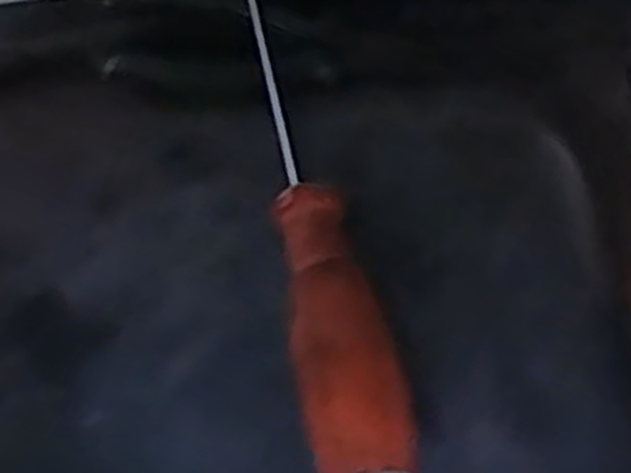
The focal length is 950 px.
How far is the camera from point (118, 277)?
0.34 meters

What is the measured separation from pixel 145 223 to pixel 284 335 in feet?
0.25

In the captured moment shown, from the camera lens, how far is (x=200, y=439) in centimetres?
30.5

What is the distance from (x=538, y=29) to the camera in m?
0.47

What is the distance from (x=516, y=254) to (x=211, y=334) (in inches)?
4.35

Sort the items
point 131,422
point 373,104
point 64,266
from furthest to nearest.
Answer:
point 373,104 > point 64,266 > point 131,422

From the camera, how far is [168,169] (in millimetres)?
377

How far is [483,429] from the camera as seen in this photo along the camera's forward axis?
0.30m

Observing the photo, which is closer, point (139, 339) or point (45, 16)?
point (139, 339)

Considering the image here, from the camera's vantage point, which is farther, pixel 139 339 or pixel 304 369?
pixel 139 339

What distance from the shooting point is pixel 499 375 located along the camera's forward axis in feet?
1.01

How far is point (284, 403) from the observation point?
1.000ft

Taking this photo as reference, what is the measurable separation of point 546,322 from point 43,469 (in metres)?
0.17

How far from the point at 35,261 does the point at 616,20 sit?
0.972 ft

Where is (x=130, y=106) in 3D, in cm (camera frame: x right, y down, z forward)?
(-7.9, -5.6, 40.7)

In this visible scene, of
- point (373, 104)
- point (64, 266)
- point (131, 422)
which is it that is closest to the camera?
point (131, 422)

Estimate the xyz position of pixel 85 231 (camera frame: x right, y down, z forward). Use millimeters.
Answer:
(-86, -2, 356)

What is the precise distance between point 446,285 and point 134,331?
0.358 ft

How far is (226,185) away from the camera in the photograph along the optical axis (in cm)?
36.2

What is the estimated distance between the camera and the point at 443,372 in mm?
310

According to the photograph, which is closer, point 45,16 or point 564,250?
point 564,250

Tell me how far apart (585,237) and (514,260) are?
30 mm

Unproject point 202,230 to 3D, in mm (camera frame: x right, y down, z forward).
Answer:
(-42, -2, 350)
